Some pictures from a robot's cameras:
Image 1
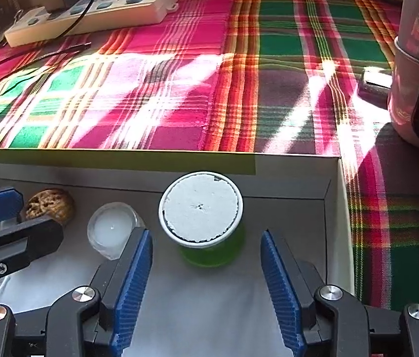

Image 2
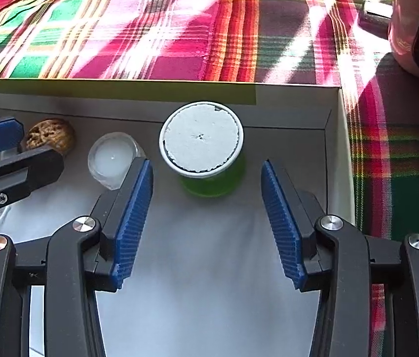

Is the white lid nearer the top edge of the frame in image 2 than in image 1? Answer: yes
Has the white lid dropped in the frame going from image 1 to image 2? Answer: no
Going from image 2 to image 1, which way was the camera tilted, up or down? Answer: up
